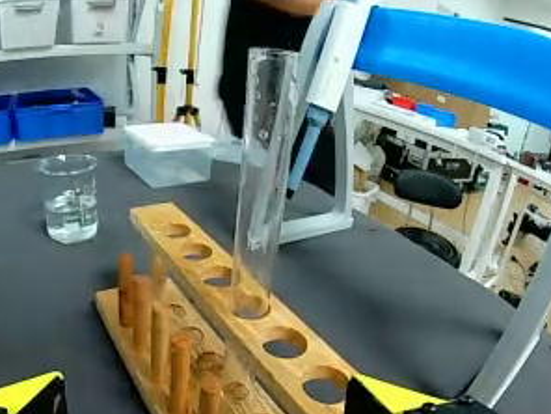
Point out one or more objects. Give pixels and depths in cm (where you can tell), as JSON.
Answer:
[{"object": "white tip box", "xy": [168, 151], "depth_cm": 53.4}, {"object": "rack", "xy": [229, 405]}]

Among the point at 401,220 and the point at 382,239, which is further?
the point at 401,220

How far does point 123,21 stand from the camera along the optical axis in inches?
60.11

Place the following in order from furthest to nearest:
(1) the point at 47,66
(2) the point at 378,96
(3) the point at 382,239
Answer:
(2) the point at 378,96 > (1) the point at 47,66 > (3) the point at 382,239

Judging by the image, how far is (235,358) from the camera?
0.25 m

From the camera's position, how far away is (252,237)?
17.5 cm

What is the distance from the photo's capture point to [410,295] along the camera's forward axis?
0.38m

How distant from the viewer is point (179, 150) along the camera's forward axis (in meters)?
0.54

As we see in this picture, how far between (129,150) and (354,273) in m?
0.40

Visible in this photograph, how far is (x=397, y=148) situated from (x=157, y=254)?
3237 millimetres

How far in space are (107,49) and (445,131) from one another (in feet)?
5.29

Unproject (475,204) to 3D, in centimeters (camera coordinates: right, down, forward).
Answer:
(194.8, -6.5, 345.5)

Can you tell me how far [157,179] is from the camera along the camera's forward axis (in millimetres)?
545

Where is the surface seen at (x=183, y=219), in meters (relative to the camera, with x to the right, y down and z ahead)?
(-0.065, 0.008, 0.274)

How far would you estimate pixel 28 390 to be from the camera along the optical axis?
0.07m

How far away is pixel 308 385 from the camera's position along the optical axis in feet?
0.85

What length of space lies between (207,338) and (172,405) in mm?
75

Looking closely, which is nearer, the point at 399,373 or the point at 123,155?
the point at 399,373
